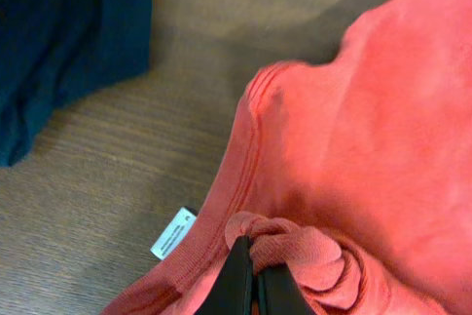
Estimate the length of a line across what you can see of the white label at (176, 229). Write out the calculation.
Physical size ≈ 3.6 cm
Opposite edges: (156, 256), (192, 210)
Size in pixels = √((192 − 156)² + (256 − 210)²) = 58 px
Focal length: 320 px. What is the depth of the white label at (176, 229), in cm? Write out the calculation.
Depth = focal length × physical size / size in pixels = 320 × 3.6 / 58 = 19.9 cm
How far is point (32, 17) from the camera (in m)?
0.19
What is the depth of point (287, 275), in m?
0.07
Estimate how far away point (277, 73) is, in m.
0.19
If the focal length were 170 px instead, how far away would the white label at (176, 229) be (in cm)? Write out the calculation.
Depth = focal length × physical size / size in pixels = 170 × 3.6 / 58 = 10.6 cm
